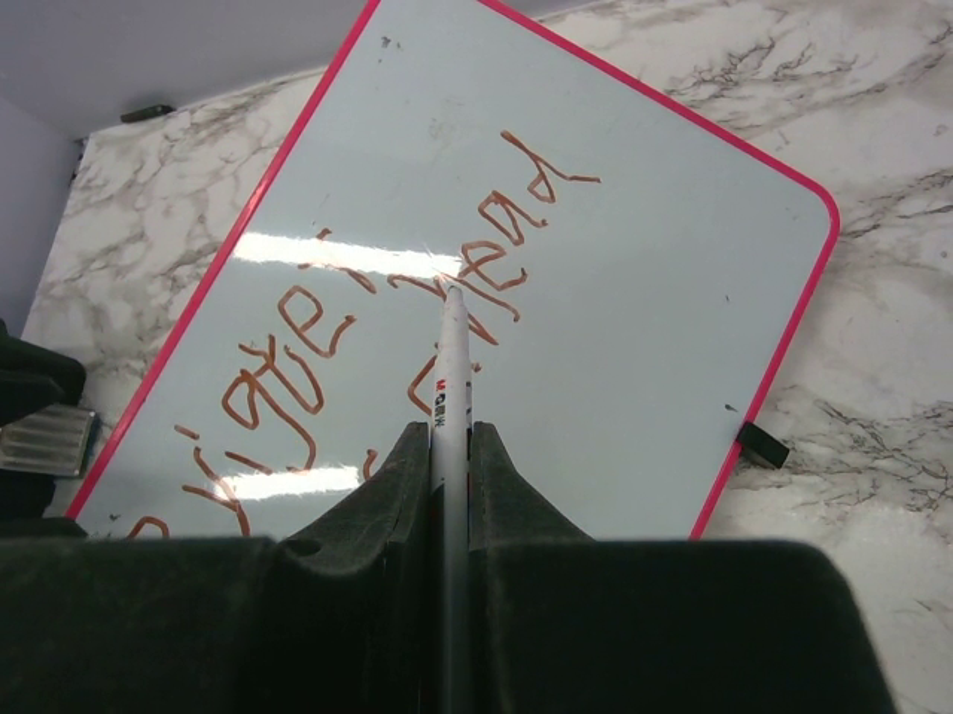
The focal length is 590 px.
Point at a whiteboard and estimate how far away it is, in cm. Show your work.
Location: (636, 256)
Opposite edges: (233, 231), (711, 507)
Size in pixels = √((711 − 233)² + (507 − 231)²) = 552 px
Physical size ≈ 29.8 cm
Depth = focal length × physical size / size in pixels = 590 × 29.8 / 552 = 31.9 cm
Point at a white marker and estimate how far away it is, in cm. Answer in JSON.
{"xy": [451, 400], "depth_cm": 13.7}
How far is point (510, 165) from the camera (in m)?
0.323
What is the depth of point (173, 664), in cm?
3.1
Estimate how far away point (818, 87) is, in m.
0.396
